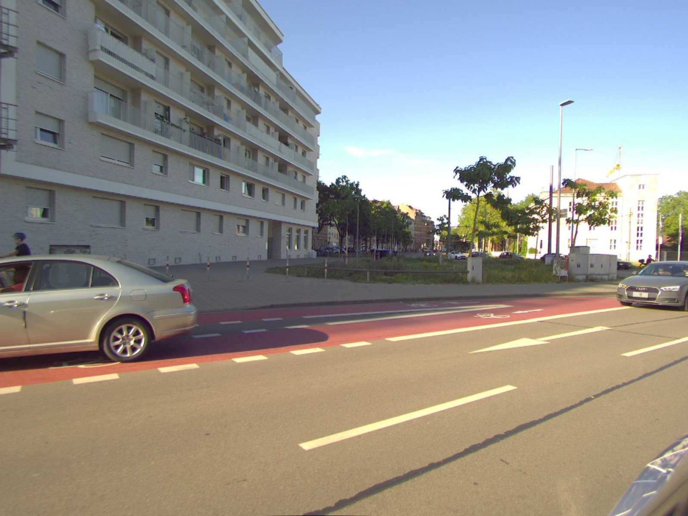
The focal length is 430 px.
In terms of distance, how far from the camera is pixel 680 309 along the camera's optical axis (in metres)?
12.4

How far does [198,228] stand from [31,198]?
12488 millimetres

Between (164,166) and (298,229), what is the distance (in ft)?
82.8

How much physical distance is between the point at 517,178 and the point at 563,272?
4995 mm

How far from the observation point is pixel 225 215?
107 feet

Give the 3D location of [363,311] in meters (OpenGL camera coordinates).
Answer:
(0.50, -1.35, -11.28)

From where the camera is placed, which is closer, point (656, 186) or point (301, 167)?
point (301, 167)

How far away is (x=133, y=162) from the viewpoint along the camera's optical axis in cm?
2217

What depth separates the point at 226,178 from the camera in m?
32.1

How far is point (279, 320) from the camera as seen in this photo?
377 inches

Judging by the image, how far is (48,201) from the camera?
18.0 meters

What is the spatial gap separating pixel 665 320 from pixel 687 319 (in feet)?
1.73

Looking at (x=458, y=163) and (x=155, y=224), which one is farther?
(x=155, y=224)

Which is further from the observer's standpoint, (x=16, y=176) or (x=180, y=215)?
(x=180, y=215)

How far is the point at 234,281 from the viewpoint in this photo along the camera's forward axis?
16.7 metres

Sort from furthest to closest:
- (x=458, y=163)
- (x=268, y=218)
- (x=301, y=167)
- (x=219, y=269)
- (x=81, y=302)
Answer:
(x=301, y=167), (x=268, y=218), (x=219, y=269), (x=458, y=163), (x=81, y=302)

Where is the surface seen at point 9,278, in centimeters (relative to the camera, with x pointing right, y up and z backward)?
(-518, -31, -632)

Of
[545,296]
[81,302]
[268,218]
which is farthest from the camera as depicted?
[268,218]

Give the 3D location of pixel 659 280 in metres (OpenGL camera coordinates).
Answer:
(9.17, -0.63, -13.04)

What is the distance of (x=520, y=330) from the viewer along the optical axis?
880cm

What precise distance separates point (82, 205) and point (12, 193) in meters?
3.42

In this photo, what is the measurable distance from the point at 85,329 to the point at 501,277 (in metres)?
18.9

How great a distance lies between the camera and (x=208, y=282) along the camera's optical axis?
52.4 feet
